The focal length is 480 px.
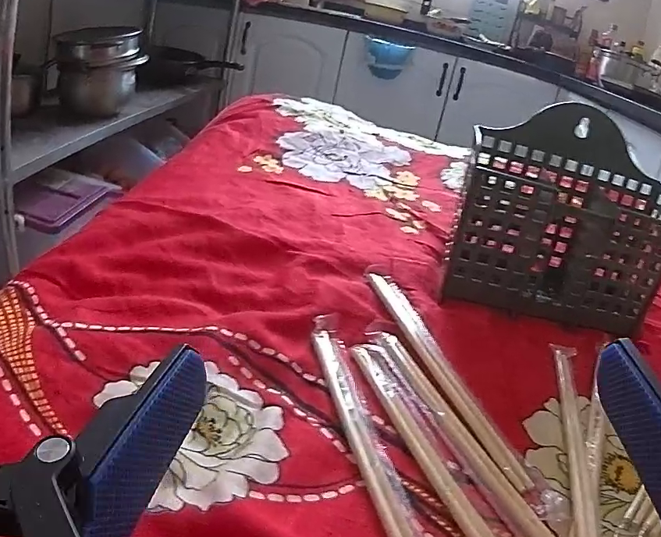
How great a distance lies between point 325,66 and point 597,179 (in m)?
1.493

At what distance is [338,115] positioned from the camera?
701mm

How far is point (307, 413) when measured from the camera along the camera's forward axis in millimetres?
237

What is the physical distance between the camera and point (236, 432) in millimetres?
212

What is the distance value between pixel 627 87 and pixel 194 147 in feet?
4.162

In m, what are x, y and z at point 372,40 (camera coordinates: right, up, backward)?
(0.130, 0.774, -1.511)

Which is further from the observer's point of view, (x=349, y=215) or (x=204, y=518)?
(x=349, y=215)

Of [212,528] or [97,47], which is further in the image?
[97,47]

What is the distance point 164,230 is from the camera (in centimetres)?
35.4

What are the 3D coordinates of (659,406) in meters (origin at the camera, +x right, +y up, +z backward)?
(0.064, -0.030, -0.077)

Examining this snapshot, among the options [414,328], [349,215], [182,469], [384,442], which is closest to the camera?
[182,469]

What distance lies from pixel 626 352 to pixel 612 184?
0.313 meters

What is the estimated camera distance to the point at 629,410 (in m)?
0.089

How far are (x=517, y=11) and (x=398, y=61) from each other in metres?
0.870

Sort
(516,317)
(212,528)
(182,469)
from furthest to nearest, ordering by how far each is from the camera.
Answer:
(516,317), (182,469), (212,528)

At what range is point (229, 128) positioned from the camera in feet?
1.890

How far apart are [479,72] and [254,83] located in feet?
2.788

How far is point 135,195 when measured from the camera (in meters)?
0.411

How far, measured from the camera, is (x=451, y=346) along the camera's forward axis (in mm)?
300

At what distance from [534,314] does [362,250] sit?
144 mm

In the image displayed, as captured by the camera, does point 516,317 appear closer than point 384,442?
No

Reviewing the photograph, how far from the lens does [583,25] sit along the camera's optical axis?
184.2 cm

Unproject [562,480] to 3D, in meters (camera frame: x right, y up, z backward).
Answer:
(0.115, -0.113, -0.211)
